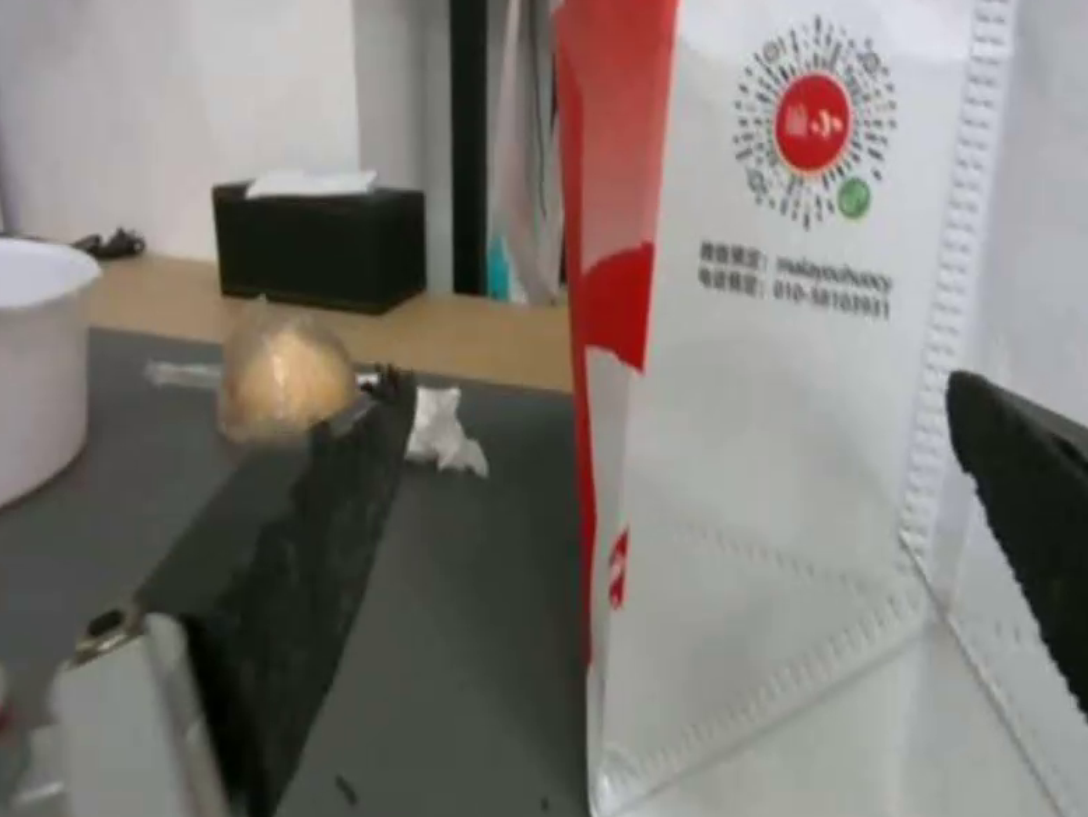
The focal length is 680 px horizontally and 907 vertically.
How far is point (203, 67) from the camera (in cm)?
90.1
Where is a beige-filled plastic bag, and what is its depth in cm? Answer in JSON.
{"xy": [284, 375], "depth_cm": 48.6}
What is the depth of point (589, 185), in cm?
23.7
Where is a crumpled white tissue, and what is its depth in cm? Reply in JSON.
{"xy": [441, 428], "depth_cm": 47.4}
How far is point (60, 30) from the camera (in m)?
0.92
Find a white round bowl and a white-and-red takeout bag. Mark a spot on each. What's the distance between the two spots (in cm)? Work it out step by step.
White round bowl: at (14, 367), depth ≈ 38.5 cm
White-and-red takeout bag: at (803, 358), depth ≈ 20.5 cm
Difference in the image plane ≈ 40.5 cm
Depth difference = 38.5 - 20.5 = 18.0 cm
Distance = √(difference in the image plane² + depth difference²) = √(40.5² + 18.0²) = 44.3 cm
